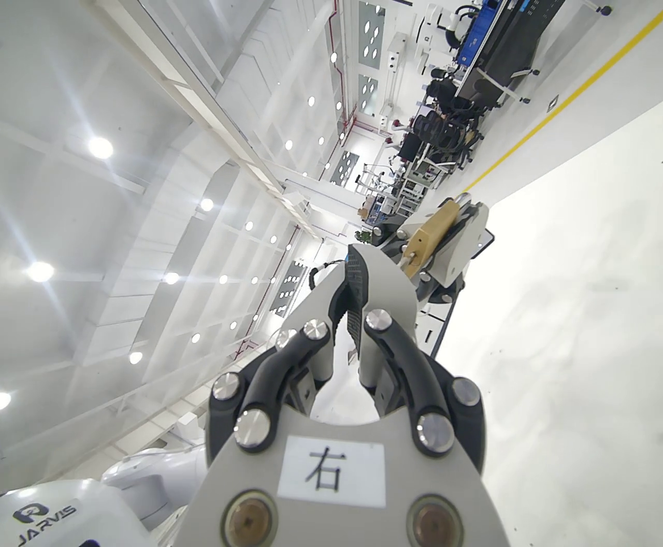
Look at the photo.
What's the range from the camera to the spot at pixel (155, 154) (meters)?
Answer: From where the picture was taken, the spot at pixel (155, 154) is about 3.236 m away.
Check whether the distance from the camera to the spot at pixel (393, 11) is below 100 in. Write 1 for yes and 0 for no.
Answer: 0
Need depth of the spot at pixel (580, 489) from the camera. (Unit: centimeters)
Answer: From where the picture was taken, the spot at pixel (580, 489) is about 19.1 cm away.
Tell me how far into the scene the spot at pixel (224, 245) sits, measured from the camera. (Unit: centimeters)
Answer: The spot at pixel (224, 245) appears at a camera distance of 508.3 cm.
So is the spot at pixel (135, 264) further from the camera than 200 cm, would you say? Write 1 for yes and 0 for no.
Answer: 1
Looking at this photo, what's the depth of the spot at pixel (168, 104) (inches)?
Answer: Along the camera's viewing axis, the spot at pixel (168, 104) is 123.4 in out.
